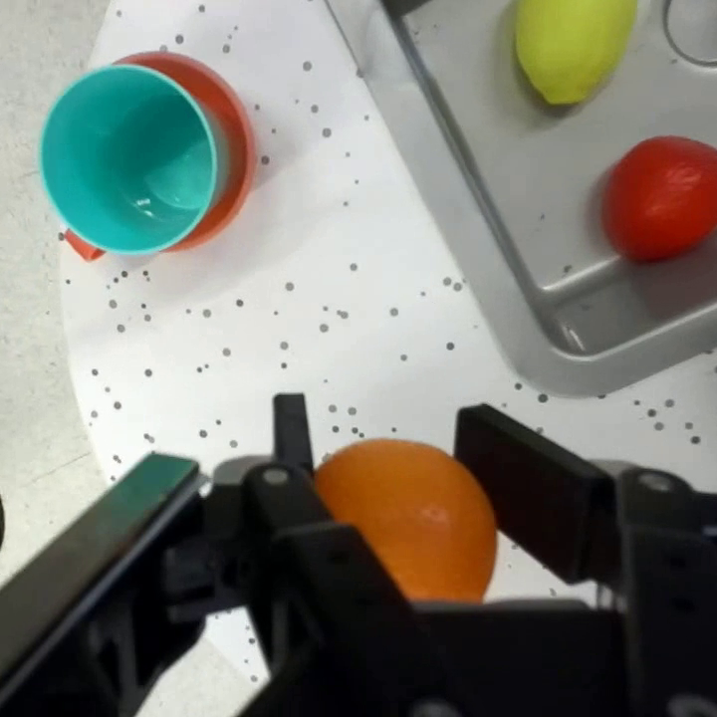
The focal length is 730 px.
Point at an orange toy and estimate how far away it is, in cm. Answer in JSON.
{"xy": [415, 523], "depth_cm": 13.2}
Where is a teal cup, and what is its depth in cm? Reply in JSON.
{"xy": [131, 160], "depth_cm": 24.3}
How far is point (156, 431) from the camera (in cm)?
29.2
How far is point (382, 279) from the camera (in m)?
0.26
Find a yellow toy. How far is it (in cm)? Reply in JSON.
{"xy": [575, 45], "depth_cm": 25.8}
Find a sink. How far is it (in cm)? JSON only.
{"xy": [505, 329], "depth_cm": 24.9}
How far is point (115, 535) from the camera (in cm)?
10.4
